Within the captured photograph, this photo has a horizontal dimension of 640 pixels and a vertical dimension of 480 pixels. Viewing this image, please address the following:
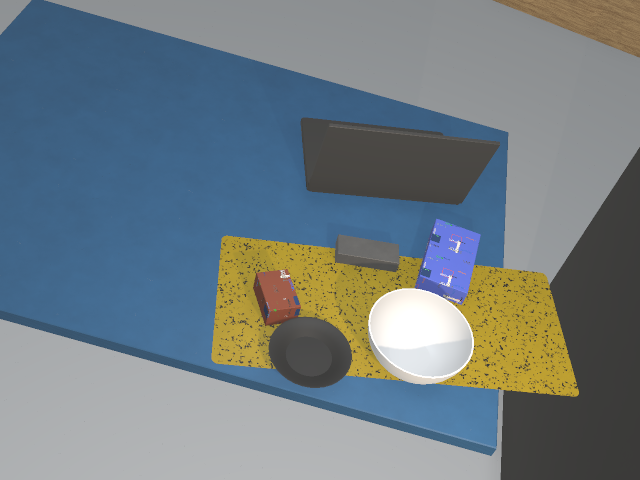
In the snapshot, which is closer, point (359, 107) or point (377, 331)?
point (377, 331)

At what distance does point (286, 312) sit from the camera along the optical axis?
1.39 meters

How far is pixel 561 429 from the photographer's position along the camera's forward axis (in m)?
1.90

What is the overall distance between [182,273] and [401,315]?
1.344ft

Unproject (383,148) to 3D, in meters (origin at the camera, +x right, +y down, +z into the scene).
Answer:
(0.124, -0.179, 1.535)

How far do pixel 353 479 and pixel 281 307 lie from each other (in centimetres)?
96.0

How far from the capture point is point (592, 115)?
3595 millimetres

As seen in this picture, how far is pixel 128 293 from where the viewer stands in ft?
4.56

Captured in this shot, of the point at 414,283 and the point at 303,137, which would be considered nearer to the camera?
the point at 414,283

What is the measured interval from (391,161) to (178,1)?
91.16 inches

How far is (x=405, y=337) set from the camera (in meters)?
1.44

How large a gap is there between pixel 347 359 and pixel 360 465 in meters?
0.93

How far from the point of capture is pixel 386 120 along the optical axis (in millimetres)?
1873

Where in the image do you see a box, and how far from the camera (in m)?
[367,253], 1.531 m

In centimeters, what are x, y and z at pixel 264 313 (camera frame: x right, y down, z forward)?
(-9.9, 13.1, 139.8)

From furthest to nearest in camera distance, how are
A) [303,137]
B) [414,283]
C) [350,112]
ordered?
[350,112], [303,137], [414,283]

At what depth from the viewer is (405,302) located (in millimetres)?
1440

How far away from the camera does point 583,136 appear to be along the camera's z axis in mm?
3470
